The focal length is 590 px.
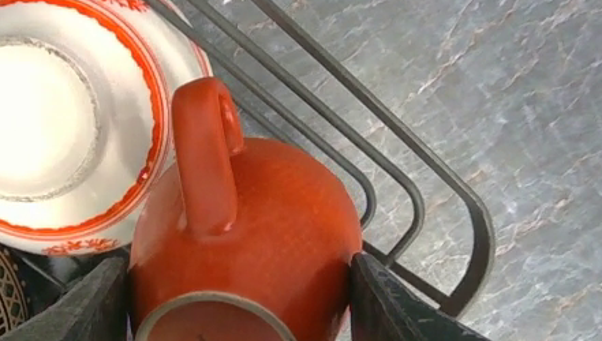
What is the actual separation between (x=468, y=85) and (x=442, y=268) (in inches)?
3.39

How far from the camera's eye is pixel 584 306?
0.301 metres

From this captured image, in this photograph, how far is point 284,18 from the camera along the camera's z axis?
25.5cm

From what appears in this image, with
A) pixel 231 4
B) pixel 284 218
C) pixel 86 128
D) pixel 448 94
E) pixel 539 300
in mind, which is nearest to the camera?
pixel 284 218

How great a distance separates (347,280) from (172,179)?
49 mm

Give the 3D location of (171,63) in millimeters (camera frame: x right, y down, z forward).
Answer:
(-43, -35, 195)

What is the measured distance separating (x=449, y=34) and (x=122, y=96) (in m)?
0.153

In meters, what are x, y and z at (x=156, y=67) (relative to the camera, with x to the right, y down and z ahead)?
(-0.047, -0.033, 0.189)

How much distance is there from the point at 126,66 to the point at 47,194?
4.6 centimetres

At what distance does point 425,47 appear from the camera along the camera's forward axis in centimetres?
26.7

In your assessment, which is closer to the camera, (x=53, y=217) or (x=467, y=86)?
(x=53, y=217)

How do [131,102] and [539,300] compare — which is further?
[539,300]

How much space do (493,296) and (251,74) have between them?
0.519 feet

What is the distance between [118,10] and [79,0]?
0.012 m

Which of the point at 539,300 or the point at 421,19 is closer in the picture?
the point at 421,19

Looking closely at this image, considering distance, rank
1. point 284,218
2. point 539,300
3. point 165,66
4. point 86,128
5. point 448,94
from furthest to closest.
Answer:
point 539,300 → point 448,94 → point 165,66 → point 86,128 → point 284,218

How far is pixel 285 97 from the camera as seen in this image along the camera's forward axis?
261mm

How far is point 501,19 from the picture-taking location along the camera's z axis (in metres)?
0.271

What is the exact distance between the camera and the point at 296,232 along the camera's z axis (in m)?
0.134

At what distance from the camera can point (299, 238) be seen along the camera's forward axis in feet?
0.437

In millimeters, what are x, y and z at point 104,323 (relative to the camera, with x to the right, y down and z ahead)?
(-36, 28, 103)

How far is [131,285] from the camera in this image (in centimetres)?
12.7

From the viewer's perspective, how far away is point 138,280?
0.420ft
